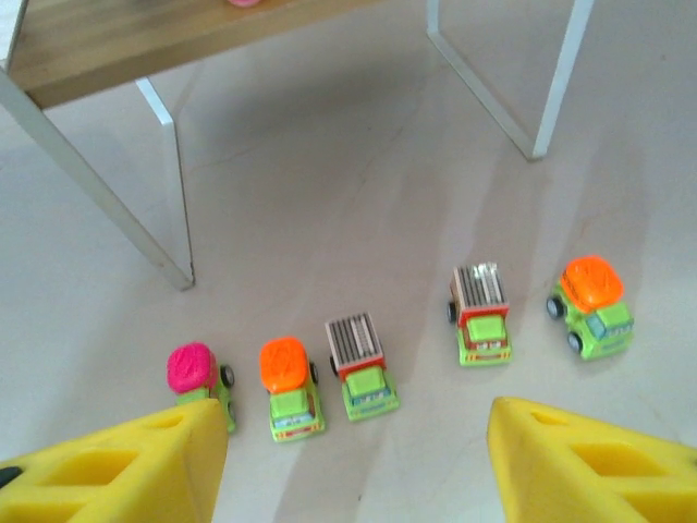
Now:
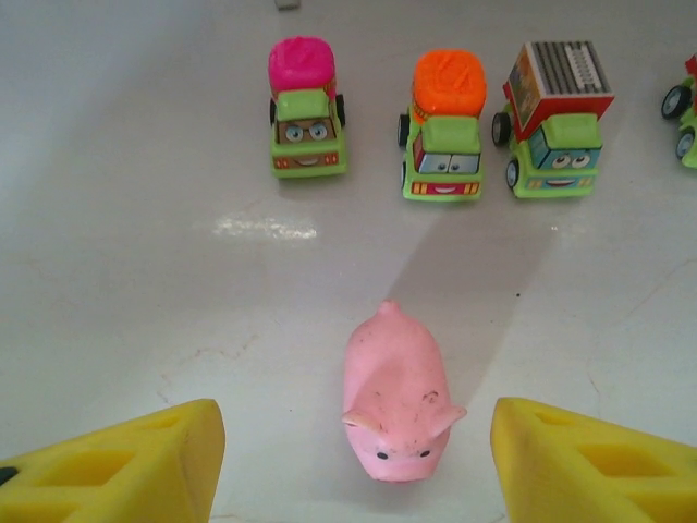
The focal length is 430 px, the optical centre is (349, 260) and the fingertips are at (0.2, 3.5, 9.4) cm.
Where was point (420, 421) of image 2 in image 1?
out of view
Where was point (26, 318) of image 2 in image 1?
out of view
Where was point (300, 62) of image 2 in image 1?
[186, 372]
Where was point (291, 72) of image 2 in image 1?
[181, 382]
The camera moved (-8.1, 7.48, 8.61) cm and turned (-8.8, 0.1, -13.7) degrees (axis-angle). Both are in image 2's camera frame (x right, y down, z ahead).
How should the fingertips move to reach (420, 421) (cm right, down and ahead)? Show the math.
Match in image 1: out of view, so can't triangulate
Estimated depth ≈ 11.2 cm
Right of the camera = (x - centre x) * depth / focal length = (420 - 349) * 11.2 / 430 = 1.8 cm
Down from the camera = (y - centre y) * depth / focal length = (421 - 260) * 11.2 / 430 = 4.2 cm
Offset = (right, down, depth) - fingertips = (1.8, 4.2, 11.2) - (0.2, 3.5, 9.4) = (1.6, 0.7, 1.8) cm
Is that point where the fingertips would close? maybe
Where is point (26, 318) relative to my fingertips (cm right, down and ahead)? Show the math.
Match in image 1: out of view, so can't triangulate
Estimated depth ≈ 15.1 cm
Right of the camera ≈ -11.5 cm
Down from the camera ≈ 2.1 cm
Offset = (right, down, depth) - fingertips = (-11.5, 2.1, 15.1) - (0.2, 3.5, 9.4) = (-11.7, -1.4, 5.7) cm
Is that point where the fingertips would close? no
